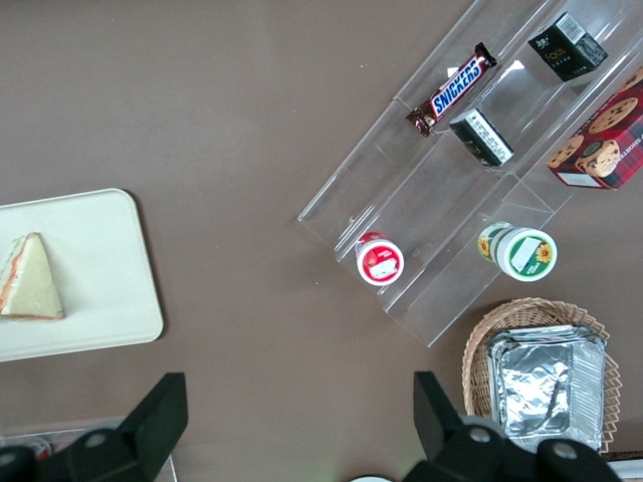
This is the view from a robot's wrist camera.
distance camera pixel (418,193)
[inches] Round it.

It's roughly 24 in from the lens.

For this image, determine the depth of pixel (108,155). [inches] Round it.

I'd say 24 in.

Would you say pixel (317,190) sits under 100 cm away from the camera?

yes

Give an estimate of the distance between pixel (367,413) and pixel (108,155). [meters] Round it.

I'd say 0.58 m.

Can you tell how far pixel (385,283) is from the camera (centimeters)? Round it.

It's 42 cm away.

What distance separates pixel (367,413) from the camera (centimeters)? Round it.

Around 67 cm.

